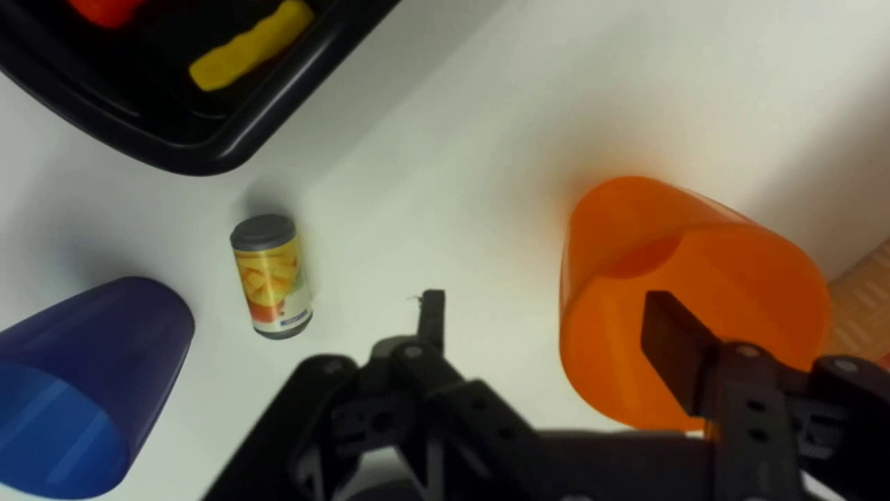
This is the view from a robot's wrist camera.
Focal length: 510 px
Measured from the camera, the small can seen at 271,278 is 0.220m away.
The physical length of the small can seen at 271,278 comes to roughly 0.057m.
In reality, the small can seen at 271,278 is 0.026m wide.
